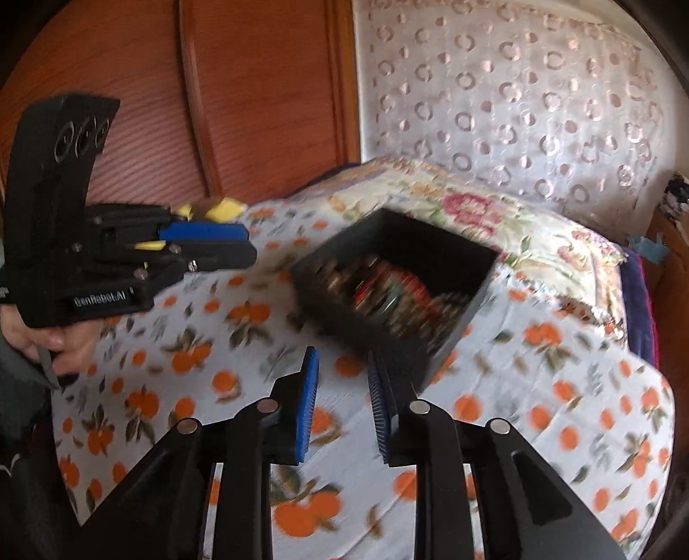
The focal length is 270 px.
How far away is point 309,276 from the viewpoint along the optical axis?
189 millimetres

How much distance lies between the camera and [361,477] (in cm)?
13.4

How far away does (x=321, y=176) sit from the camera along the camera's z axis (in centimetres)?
115.9

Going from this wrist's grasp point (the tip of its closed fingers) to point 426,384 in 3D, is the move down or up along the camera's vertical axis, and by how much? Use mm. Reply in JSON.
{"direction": "down", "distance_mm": 27}

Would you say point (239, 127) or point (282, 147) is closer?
point (239, 127)

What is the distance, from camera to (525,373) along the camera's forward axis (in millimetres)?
168

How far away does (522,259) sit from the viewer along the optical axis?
0.691m

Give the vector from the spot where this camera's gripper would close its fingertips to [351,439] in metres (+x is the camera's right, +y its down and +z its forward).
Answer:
(0.005, 0.060, 0.025)

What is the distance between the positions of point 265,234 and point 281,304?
0.471 feet

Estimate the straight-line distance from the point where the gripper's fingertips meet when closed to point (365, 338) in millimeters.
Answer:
45

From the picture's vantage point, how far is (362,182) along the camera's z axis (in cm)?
103.2

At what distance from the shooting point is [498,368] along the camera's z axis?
0.177m

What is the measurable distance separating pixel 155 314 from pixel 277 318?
15.9cm

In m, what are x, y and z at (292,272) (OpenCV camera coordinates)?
(-0.037, -0.014, 0.195)

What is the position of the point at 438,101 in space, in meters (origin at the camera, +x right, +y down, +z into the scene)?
(0.700, -1.388, 1.485)

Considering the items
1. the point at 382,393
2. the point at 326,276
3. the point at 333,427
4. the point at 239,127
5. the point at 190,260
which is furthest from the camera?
the point at 239,127

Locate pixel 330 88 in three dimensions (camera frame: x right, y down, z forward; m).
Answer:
(-0.058, -0.940, 0.972)

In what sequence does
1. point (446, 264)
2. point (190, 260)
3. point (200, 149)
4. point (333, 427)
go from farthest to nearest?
1. point (200, 149)
2. point (446, 264)
3. point (333, 427)
4. point (190, 260)

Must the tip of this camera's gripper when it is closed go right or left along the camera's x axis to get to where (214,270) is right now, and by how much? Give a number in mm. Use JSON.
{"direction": "left", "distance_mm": 70}

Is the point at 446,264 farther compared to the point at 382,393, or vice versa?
the point at 446,264

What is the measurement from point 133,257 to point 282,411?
9.5 centimetres

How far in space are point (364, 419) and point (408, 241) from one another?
0.169 metres

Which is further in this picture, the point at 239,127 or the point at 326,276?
the point at 239,127

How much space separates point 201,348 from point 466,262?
0.251 meters

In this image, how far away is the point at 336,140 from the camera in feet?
3.840

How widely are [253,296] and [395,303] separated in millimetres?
143

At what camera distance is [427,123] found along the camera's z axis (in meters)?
1.660
